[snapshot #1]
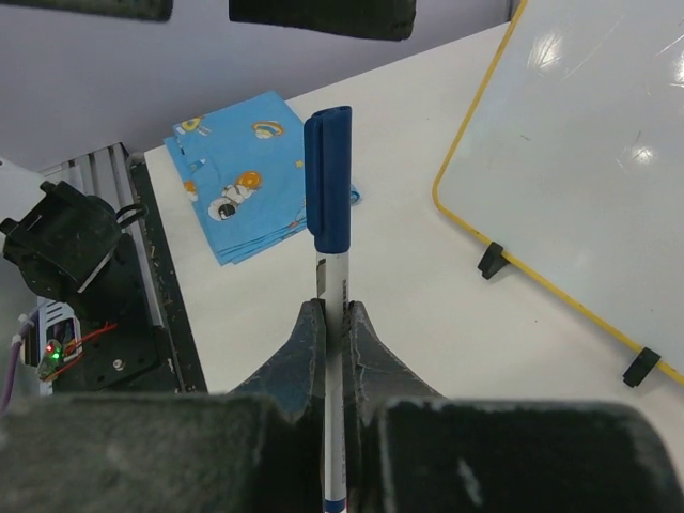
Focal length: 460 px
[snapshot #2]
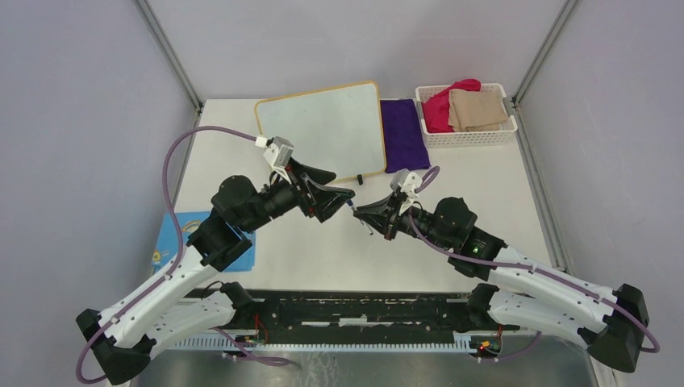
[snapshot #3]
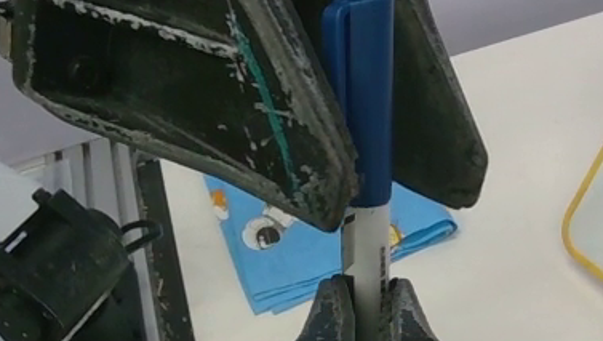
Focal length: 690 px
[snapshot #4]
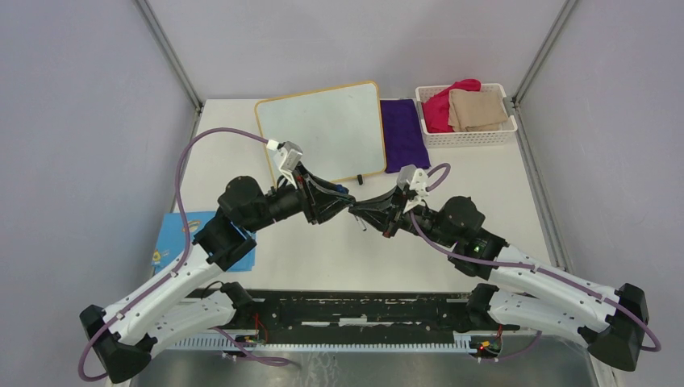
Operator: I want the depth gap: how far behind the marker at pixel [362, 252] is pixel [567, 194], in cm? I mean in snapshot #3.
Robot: 45.2 centimetres
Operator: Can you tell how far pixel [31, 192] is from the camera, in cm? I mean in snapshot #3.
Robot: 45.7 centimetres
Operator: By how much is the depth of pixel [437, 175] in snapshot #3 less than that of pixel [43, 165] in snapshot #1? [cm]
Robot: 53.6 centimetres
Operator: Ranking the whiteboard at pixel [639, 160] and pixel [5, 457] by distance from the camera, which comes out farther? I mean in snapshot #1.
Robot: the whiteboard at pixel [639, 160]
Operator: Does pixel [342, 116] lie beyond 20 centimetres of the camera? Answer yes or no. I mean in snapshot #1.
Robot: no
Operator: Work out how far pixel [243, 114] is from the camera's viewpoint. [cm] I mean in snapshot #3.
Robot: 13.2 centimetres
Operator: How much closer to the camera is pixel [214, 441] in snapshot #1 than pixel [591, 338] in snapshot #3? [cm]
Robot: 43.5 centimetres
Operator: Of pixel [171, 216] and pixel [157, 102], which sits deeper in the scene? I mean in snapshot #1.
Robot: pixel [157, 102]
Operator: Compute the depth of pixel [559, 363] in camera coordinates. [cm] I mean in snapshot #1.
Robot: 40.2 centimetres
